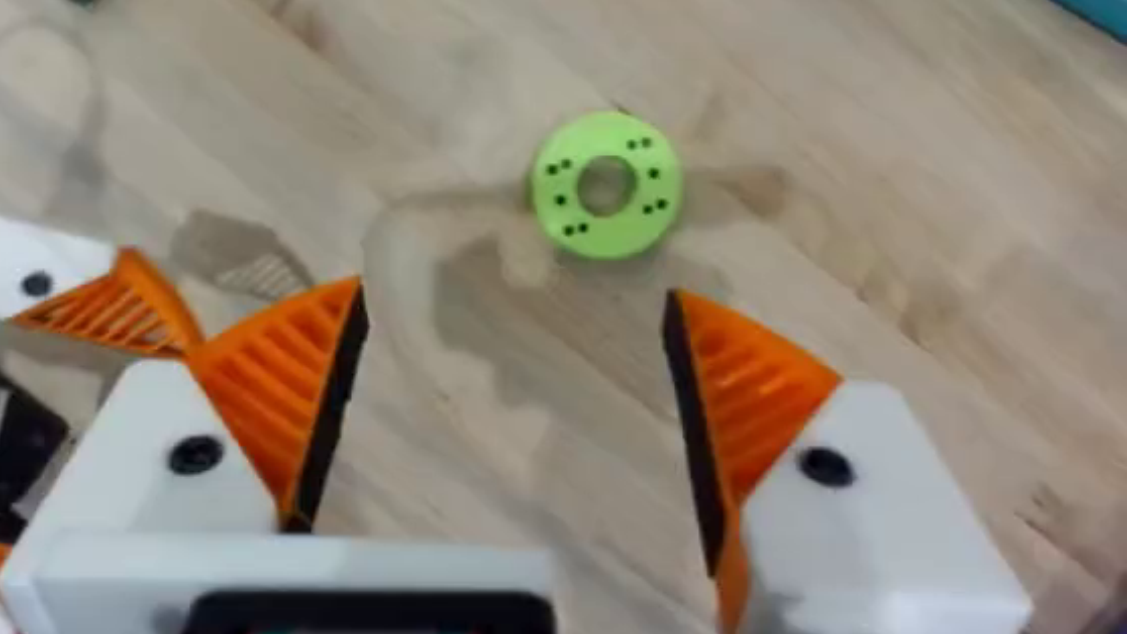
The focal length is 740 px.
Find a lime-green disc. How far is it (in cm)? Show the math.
Pixel: (608, 134)
Endpoints: (532, 185), (681, 185)
Size in the image = 681 - 532 = 149 px
Real size ~ 8.9 cm
Depth = focal length * real size / size in the image = 740 * 8.9 / 149 = 44.2 cm
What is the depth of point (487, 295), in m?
0.47
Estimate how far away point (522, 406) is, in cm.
47.4
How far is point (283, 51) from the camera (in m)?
0.46
